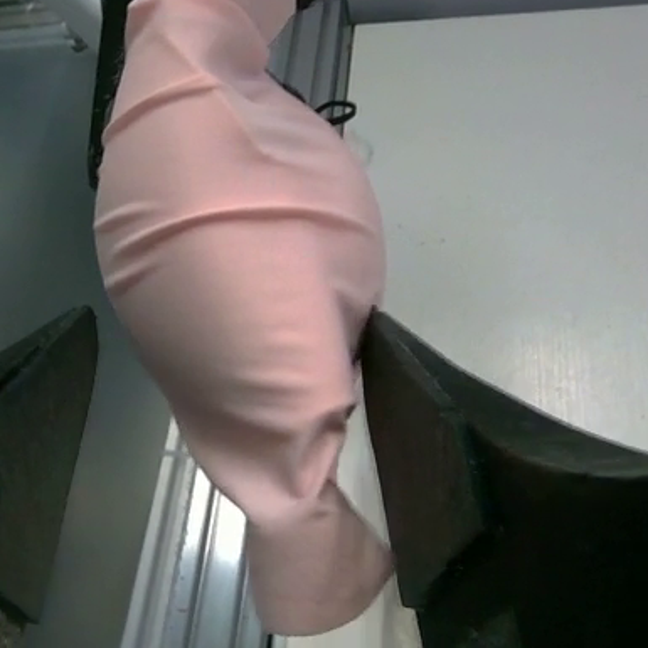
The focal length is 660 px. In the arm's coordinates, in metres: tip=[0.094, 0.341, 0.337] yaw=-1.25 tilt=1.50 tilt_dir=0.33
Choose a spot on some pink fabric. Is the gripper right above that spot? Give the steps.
Pink fabric: at (241, 248)
Where the gripper would land: (225, 322)
Offset right in the picture ≈ 0.012 m
Offset up in the picture ≈ -0.005 m (measured parallel to the ground, though from here the point appears above the landing spot)
Picture right, in the arm's axes = (cos(yaw), sin(yaw)) = (cos(-1.25), sin(-1.25)) = (0.315, -0.949)
Picture up, in the arm's axes = (-sin(yaw), cos(yaw)) = (0.949, 0.315)
Move = offset right × picture right + offset up × picture up = 0.012 × (0.315, -0.949) + (-0.005) × (0.949, 0.315) = (-0.001, -0.013) m
Target = tip + move = (0.094, 0.341) + (-0.001, -0.013) = (0.093, 0.328) m
Distance to move = √((-0.001)² + (-0.013)²) = 0.013 m
Lined up (within 0.02 m)? 0.013 < 0.02, so yes
